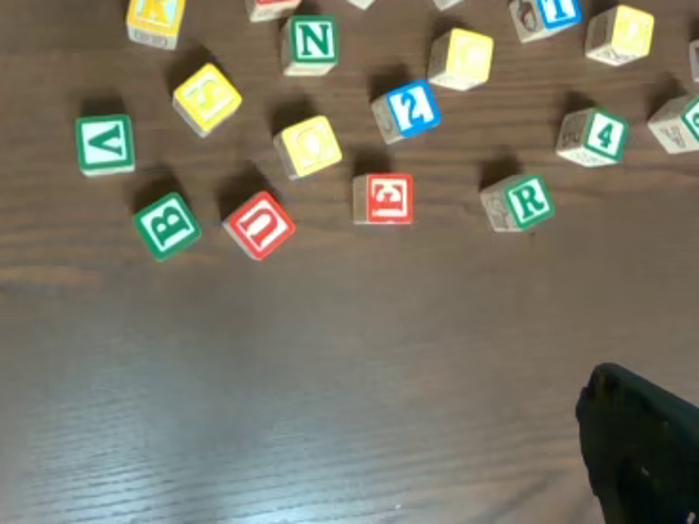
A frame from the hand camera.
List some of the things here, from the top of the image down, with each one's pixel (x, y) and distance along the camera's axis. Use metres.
1. yellow letter cube: [622, 35]; 0.421 m
2. green letter cube: [310, 44]; 0.376 m
3. yellow letter cube: [458, 59]; 0.395 m
4. yellow letter cube: [206, 99]; 0.362 m
5. green letter cube: [105, 143]; 0.348 m
6. yellow letter cube: [308, 147]; 0.372 m
7. red letter cube: [378, 198]; 0.378 m
8. green letter cube: [515, 204]; 0.395 m
9. red letter cube: [261, 224]; 0.362 m
10. green letter cube: [168, 226]; 0.352 m

